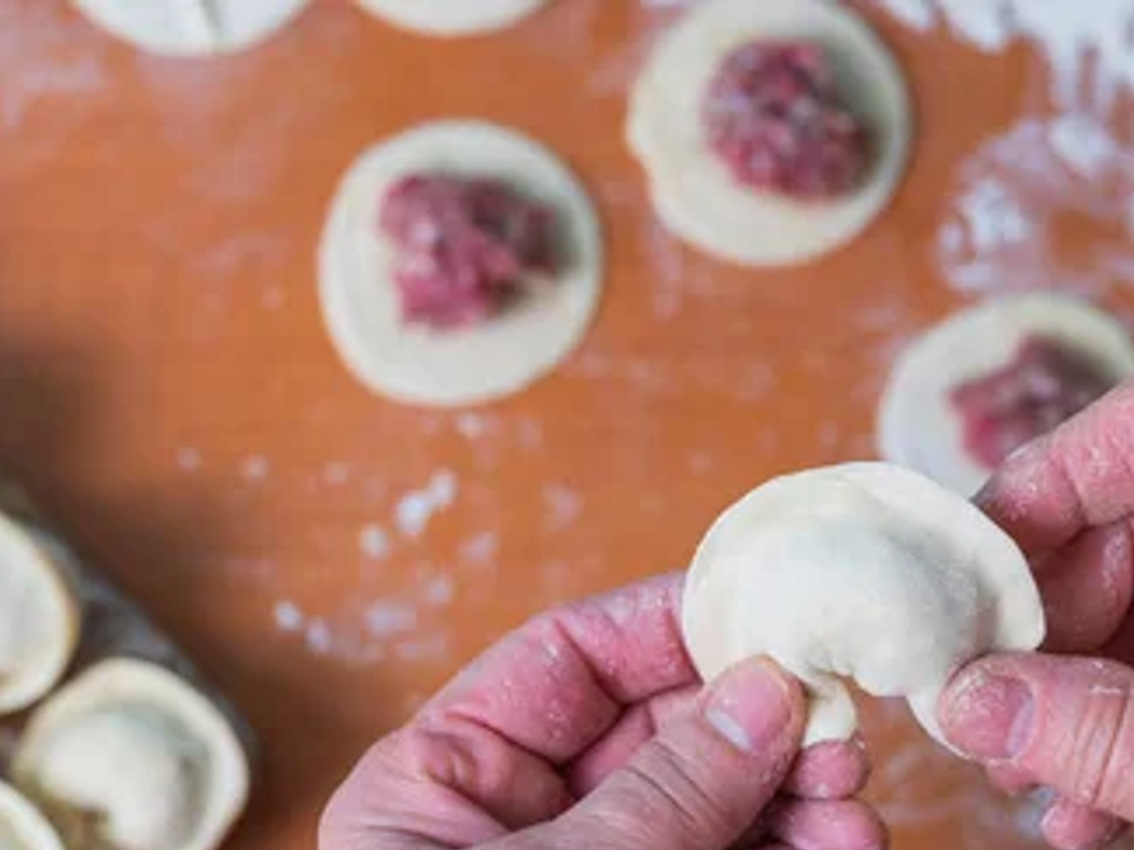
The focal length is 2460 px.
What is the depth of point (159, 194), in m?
0.535
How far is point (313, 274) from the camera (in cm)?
53.2
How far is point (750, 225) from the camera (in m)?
0.535
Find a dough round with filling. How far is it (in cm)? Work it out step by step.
Location: (859, 589)
Endpoints: (687, 585), (1037, 596)
Apparent size = √((1037 - 687)² + (596 - 585)²) = 350 px
Actual size ≈ 5.5 cm
Distance = focal length × actual size / apparent size = 2460 × 5.5 / 350 = 38.7 cm
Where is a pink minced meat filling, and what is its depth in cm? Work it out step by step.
Location: (463, 246)
Endpoints: (390, 243), (554, 253)
Apparent size = √((554 - 390)² + (253 - 243)²) = 164 px
Actual size ≈ 3.5 cm
Distance = focal length × actual size / apparent size = 2460 × 3.5 / 164 = 52.5 cm
